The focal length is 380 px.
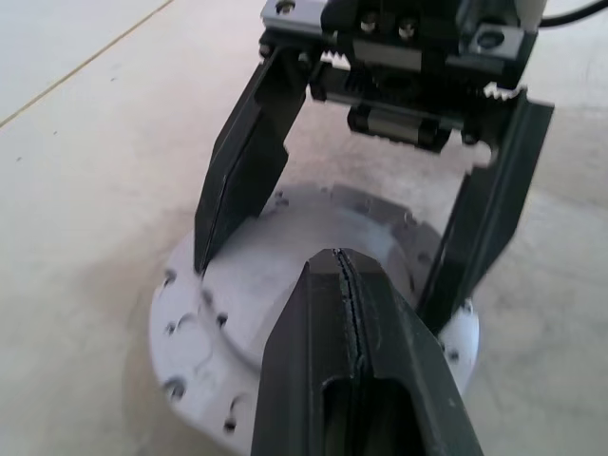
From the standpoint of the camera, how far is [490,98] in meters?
0.11

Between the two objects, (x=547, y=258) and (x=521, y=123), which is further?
(x=547, y=258)

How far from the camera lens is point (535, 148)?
0.325 ft

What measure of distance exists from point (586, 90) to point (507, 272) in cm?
14.0

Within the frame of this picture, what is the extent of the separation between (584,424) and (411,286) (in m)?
0.06

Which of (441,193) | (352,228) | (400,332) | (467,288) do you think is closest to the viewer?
(400,332)

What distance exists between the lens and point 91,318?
0.14 metres

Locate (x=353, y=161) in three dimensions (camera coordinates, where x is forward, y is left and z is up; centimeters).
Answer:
(18.7, -2.5, 3.4)

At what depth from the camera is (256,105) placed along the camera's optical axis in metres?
0.11

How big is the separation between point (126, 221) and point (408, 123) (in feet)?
0.42

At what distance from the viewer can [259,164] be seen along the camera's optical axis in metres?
0.12

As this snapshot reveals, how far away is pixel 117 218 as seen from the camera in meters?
0.17

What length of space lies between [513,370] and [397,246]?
2.13 inches

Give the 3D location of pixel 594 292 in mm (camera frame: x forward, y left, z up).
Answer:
(136, -107, -23)

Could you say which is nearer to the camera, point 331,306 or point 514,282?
point 331,306

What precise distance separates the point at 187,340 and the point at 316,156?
116 millimetres

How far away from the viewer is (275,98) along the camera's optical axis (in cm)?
11.9

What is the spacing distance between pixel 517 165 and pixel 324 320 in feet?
0.23

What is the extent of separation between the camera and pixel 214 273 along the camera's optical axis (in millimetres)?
112

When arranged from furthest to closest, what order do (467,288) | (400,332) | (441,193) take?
1. (441,193)
2. (467,288)
3. (400,332)

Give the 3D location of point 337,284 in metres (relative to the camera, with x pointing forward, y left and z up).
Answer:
(0.075, -0.007, -0.011)

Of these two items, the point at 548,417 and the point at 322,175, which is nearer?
the point at 548,417

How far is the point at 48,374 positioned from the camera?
0.410 ft
